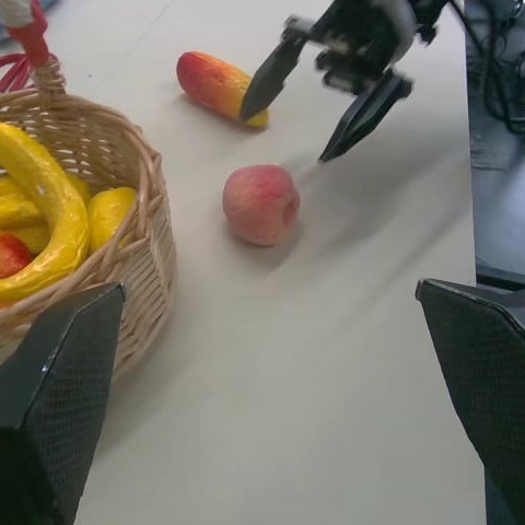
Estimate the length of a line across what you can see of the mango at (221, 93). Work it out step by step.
True size ≈ 4.7 cm
Endpoints: (214, 112), (234, 66)
Size in pixels = √((234 - 214)² + (112 - 66)²) = 50 px
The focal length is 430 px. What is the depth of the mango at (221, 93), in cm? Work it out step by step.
Distance = focal length × true size / size in pixels = 430 × 4.7 / 50 = 40.4 cm
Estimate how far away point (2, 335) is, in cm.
18.6
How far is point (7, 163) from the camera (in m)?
0.28
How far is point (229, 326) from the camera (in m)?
0.29
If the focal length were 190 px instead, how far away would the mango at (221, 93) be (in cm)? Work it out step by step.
Distance = focal length × true size / size in pixels = 190 × 4.7 / 50 = 17.9 cm
